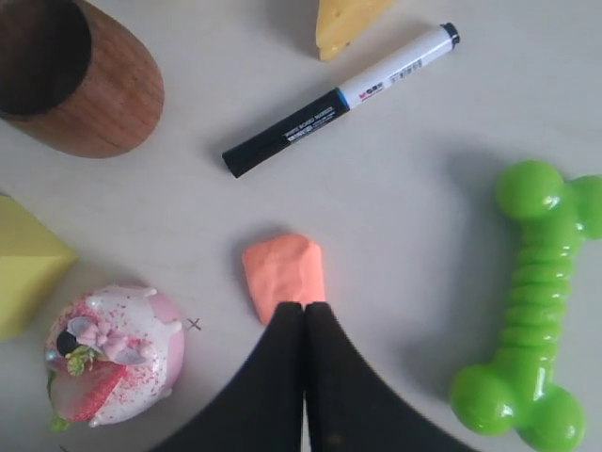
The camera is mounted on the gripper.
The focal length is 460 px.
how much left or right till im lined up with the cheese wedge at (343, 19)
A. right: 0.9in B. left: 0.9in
A. right: 0.9in
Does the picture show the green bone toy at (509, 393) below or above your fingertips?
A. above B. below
B. below
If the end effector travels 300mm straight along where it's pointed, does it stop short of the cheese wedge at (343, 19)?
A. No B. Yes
A. No
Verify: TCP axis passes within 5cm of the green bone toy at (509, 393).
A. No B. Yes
A. No
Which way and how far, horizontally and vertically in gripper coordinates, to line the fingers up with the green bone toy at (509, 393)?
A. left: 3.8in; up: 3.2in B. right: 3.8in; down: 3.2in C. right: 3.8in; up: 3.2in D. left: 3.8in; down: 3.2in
B. right: 3.8in; down: 3.2in
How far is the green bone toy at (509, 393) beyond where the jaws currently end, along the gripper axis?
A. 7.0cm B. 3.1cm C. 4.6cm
A. 7.0cm
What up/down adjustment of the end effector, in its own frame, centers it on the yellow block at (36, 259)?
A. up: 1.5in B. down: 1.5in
B. down: 1.5in
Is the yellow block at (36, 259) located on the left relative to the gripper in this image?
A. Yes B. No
A. Yes
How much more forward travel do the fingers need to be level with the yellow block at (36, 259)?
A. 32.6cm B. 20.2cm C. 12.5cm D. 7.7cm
C. 12.5cm
